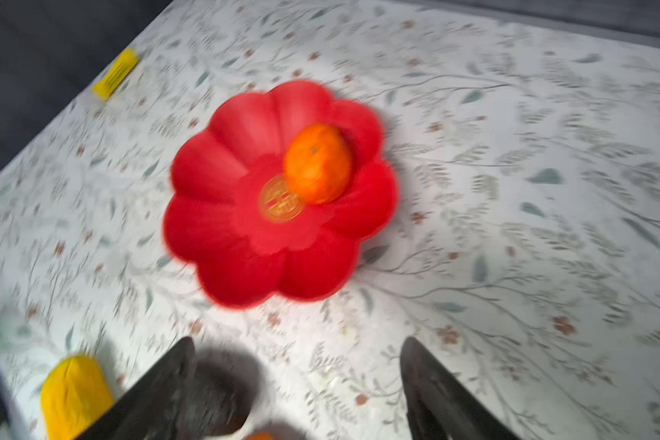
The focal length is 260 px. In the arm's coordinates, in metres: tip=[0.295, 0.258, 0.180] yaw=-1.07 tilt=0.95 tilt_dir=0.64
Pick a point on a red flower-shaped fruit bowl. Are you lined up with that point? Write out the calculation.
Red flower-shaped fruit bowl: pixel (264, 245)
Going straight down, the gripper lands at: (331, 347)
Offset right in the picture ~ -0.070 m
Offset up in the picture ~ 0.099 m
Picture right, in the arm's axes = (cos(yaw), sin(yaw)) = (cos(-1.07), sin(-1.07)) = (0.480, -0.877)
Picture up, in the arm's axes = (-sin(yaw), cos(yaw)) = (0.877, 0.480)
Move = offset right * picture right + offset up * picture up = -0.070 * (0.480, -0.877) + 0.099 * (0.877, 0.480) = (0.053, 0.109) m
Goal = tip + move = (0.295, 0.258) + (0.053, 0.109) = (0.348, 0.367) m
Length of the move = sqrt(0.053**2 + 0.109**2) = 0.121 m
Lined up (within 0.02 m)? 0.121 >= 0.02, so no
